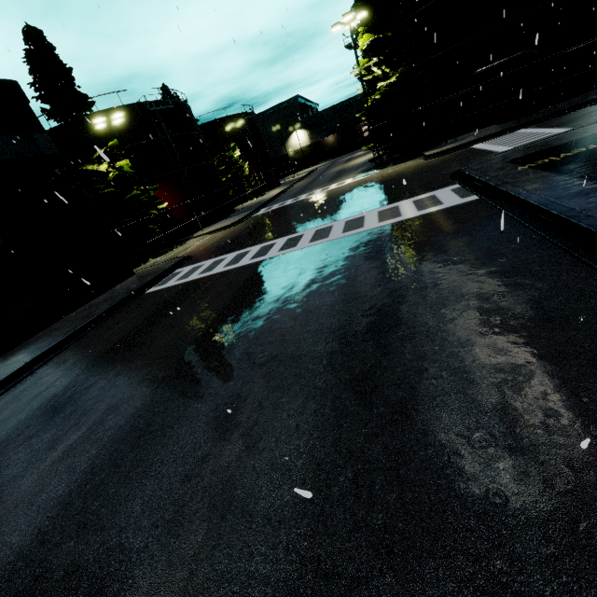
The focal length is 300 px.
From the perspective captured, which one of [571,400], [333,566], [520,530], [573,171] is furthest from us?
[573,171]

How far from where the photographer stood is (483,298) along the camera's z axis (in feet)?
16.3

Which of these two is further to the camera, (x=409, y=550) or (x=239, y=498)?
(x=239, y=498)

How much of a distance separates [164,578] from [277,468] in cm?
142

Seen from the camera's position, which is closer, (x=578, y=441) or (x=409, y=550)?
(x=409, y=550)

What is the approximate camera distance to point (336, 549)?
103 inches

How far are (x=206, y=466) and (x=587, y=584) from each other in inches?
145

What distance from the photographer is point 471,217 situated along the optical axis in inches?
328

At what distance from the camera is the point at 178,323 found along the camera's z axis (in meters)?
9.11

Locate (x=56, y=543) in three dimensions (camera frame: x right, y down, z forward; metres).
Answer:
(-2.99, 3.02, 3.68)

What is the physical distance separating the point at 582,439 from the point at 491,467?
0.84m

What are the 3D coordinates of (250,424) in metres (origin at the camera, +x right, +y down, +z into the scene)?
(-0.69, 1.82, 4.30)

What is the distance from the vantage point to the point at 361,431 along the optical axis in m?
3.57

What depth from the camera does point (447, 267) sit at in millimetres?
6348

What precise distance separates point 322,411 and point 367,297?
10.1 feet

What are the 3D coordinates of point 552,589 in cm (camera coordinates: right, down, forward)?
(170, 195, 200)

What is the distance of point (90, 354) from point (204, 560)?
8.62 meters

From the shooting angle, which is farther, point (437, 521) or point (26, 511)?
point (26, 511)

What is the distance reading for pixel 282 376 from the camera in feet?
16.5

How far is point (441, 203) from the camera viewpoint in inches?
412

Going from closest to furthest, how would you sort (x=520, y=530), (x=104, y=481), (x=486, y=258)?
(x=520, y=530), (x=104, y=481), (x=486, y=258)

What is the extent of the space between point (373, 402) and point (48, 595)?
4.09 meters

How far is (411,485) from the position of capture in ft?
9.37
